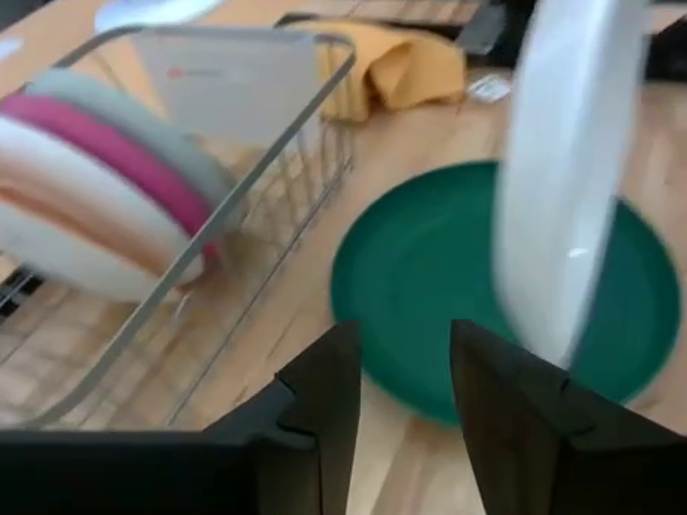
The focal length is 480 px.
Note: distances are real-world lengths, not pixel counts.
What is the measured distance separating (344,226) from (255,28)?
0.635ft

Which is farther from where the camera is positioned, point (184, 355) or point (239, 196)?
point (184, 355)

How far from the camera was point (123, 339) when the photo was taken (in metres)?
0.25

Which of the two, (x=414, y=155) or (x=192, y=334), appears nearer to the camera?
(x=192, y=334)

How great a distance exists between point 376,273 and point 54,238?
23.8 centimetres

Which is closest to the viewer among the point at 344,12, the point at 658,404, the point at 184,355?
the point at 658,404

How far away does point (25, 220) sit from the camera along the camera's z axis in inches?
11.20

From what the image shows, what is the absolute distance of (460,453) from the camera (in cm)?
31.6

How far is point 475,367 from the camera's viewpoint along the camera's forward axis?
0.277 ft

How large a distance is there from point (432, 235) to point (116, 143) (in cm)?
26.4

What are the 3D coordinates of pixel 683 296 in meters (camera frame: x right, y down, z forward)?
(0.258, 0.029, 0.352)

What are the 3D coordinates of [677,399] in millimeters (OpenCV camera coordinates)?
(220, 94, 306)

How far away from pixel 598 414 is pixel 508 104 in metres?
0.55

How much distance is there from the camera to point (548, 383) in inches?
2.78

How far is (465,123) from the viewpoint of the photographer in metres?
0.54

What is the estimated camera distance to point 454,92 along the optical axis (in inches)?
22.21

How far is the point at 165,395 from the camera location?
39.0cm

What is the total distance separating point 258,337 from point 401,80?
0.34 metres

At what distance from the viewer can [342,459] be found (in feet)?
0.26

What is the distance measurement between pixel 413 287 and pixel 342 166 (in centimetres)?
18.3

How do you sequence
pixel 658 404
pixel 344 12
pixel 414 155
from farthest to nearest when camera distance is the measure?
pixel 344 12 → pixel 414 155 → pixel 658 404

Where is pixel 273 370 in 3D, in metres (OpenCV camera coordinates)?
(-0.055, 0.090, 0.386)

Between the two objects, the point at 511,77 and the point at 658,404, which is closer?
the point at 658,404
